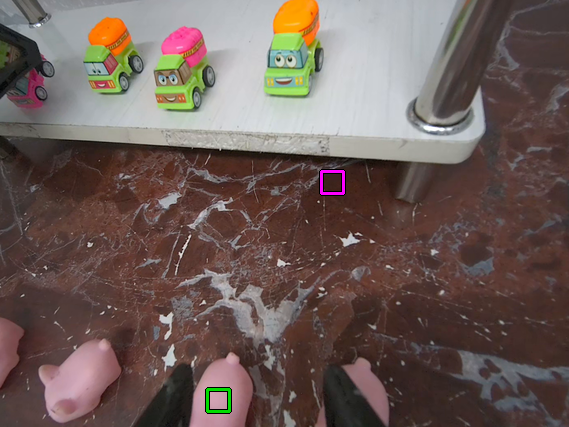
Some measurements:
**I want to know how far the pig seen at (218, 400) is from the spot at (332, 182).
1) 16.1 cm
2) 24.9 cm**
1

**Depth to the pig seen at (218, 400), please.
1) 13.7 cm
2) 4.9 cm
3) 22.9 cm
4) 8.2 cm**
1

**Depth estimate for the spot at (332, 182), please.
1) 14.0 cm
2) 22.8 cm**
2

